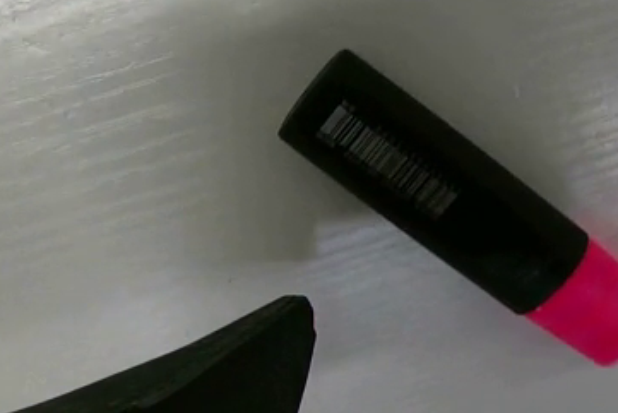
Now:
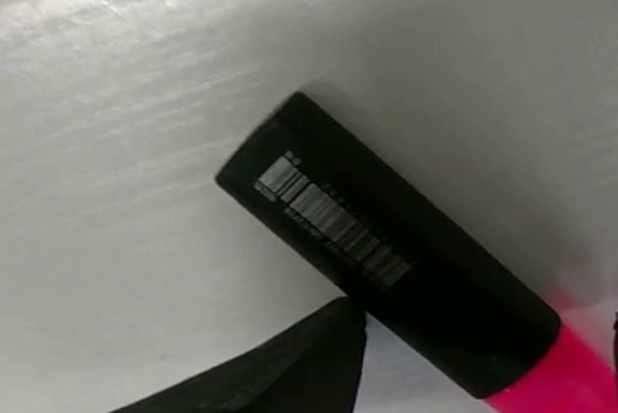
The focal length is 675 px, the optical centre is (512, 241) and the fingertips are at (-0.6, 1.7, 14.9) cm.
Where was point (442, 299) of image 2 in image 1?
[485, 223]
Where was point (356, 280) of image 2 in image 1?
[407, 212]
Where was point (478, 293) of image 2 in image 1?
[516, 217]
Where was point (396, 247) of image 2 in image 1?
[443, 179]
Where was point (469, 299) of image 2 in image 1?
[509, 222]
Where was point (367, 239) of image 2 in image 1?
[417, 173]
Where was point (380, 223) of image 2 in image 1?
[428, 159]
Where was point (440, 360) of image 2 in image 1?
[482, 280]
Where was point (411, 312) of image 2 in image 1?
[457, 238]
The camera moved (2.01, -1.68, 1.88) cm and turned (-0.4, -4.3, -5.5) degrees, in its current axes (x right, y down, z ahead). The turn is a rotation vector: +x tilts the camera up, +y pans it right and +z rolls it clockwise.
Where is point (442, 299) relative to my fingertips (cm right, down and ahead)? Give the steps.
Same point in image 1: (485, 223)
Lens distortion: small
Without the rotation = (485, 223) rotated by (0.4, 4.3, 5.5) degrees = (538, 218)
Disparity in x = 538 - 442 = 96 px
Pixels from centre = 538 - 512 = 26 px
Depth = (focal length × move right - pixels from centre × move ahead) / disparity = (675 × 2.01 - 26 × 1.88) / 96 = (1356.75 - 48.88) / 96 = 1307.87 / 96 = 13.6 cm
Right of the camera = (x - centre x) × depth / focal length = (442 - 512) × 13.6 / 675 = -1.4 cm
Down from the camera = (y - centre y) × depth / focal length = (299 - 241) × 13.6 / 675 = 1.2 cm
Offset = (right, down, depth) - fingertips = (-1.4, 1.2, 13.6) - (-0.6, 1.7, 14.9) = (-0.8, -0.5, -1.3) cm
Between the fingers? maybe
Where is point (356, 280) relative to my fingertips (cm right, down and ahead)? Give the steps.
Same point in image 1: (407, 212)
Lens distortion: small
Without the rotation = (407, 212) rotated by (0.4, 4.3, 5.5) degrees = (462, 200)
Disparity in x = 462 - 356 = 106 px
Pixels from centre = 462 - 512 = -50 px
Depth = (focal length × move right - pixels from centre × move ahead) / disparity = (675 × 2.01 - (-50) × 1.88) / 106 = (1356.75 - (-94)) / 106 = 1450.75 / 106 = 13.7 cm
Right of the camera = (x - centre x) × depth / focal length = (356 - 512) × 13.7 / 675 = -3.2 cm
Down from the camera = (y - centre y) × depth / focal length = (280 - 241) × 13.7 / 675 = 0.8 cm
Offset = (right, down, depth) - fingertips = (-3.2, 0.8, 13.7) - (-0.6, 1.7, 14.9) = (-2.6, -0.9, -1.2) cm
Between the fingers? maybe
